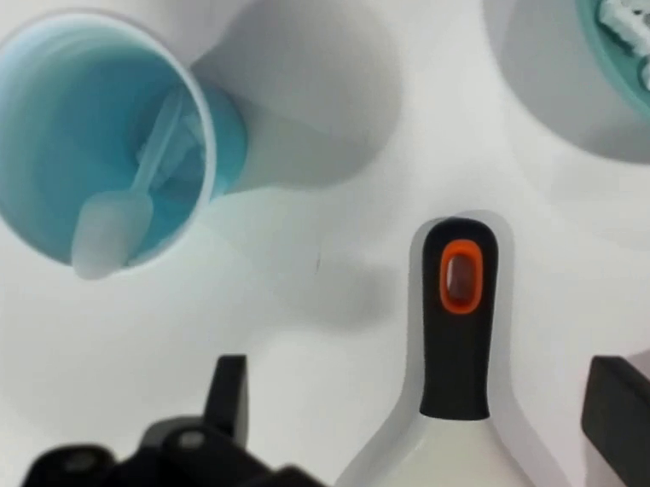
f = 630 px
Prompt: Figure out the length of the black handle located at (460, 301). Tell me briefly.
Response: About 4.3 in, I think.

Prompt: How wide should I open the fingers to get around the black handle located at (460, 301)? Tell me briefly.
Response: Probably around 1.4 in.

